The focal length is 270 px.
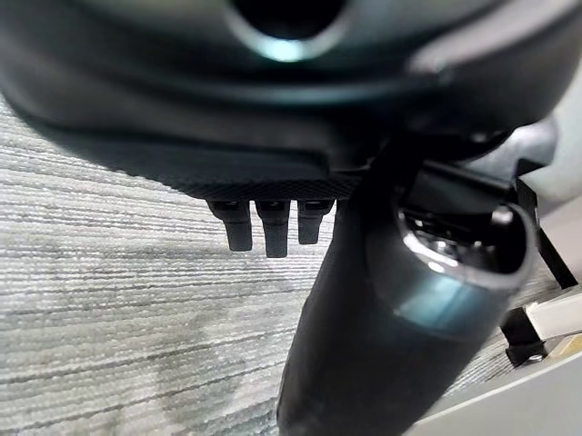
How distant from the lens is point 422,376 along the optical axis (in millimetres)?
65

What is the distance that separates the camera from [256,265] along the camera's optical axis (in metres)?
0.308

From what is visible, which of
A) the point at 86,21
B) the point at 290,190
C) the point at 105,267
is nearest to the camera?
the point at 86,21

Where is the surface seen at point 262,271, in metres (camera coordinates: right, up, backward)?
(-0.046, -0.045, -0.309)

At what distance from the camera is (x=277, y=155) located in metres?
0.058

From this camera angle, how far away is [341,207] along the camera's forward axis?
0.093 m

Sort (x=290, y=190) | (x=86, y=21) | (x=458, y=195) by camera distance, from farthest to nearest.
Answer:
(x=290, y=190)
(x=458, y=195)
(x=86, y=21)

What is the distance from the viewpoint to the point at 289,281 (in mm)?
324

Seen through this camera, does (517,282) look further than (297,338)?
No

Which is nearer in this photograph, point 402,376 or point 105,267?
point 402,376

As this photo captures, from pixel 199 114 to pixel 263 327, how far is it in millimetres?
256

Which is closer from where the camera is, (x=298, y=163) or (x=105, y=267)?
(x=298, y=163)

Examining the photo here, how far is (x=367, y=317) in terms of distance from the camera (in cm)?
6.4

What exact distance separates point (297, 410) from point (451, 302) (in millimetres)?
68

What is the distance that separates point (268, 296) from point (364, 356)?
23.9 centimetres

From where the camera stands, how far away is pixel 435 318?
2.21 inches

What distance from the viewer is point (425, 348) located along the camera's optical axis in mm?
60

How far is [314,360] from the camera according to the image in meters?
0.081

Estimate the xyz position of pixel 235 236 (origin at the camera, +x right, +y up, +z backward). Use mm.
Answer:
(-42, -3, -170)

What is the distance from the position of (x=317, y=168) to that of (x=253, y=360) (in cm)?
23.6

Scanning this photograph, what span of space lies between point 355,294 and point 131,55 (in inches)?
2.42

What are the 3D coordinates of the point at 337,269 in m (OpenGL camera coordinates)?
(0.009, -0.010, -0.072)
